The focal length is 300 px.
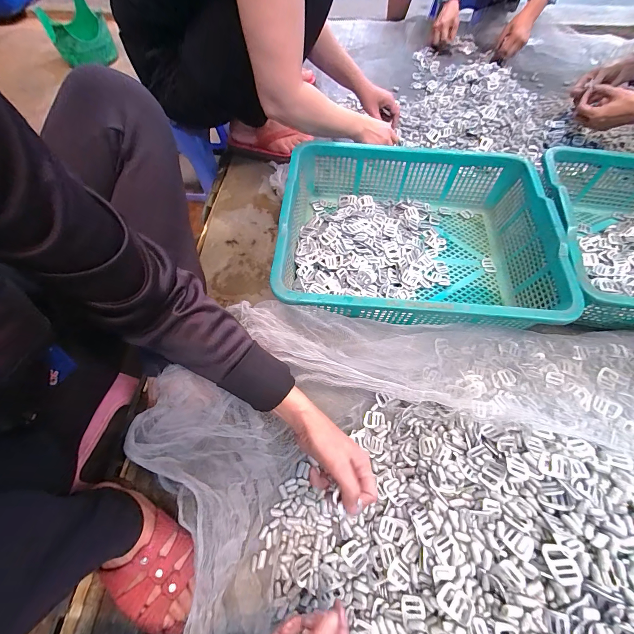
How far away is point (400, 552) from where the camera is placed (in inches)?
14.85

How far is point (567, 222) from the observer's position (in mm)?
543

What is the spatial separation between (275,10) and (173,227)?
0.32 metres

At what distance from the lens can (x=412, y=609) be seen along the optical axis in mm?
341

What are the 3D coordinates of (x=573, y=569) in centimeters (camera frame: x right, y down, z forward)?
(26.2, 25.8, 30.7)

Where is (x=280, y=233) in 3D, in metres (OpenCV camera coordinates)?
(-0.060, -0.137, 0.493)

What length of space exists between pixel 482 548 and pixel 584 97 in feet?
3.38

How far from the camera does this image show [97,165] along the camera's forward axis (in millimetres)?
306

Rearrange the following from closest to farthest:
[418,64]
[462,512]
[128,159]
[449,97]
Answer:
[128,159] < [462,512] < [449,97] < [418,64]

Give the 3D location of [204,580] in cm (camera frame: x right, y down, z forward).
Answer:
(-12.5, 29.3, 33.4)

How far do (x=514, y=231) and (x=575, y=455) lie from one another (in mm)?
444

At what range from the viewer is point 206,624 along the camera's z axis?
335mm

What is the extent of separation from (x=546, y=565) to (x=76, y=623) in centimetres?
56.2

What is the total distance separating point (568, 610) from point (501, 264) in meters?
0.55

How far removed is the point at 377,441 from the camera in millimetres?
463

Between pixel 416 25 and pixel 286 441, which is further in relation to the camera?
pixel 416 25

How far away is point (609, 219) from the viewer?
2.337 feet

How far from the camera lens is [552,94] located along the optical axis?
100.9cm

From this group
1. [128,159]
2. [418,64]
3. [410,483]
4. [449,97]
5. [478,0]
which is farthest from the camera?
[478,0]

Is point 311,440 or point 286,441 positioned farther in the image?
point 286,441

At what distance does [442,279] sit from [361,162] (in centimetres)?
29.8

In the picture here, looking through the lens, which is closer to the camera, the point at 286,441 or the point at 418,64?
the point at 286,441

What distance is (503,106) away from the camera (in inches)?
32.54
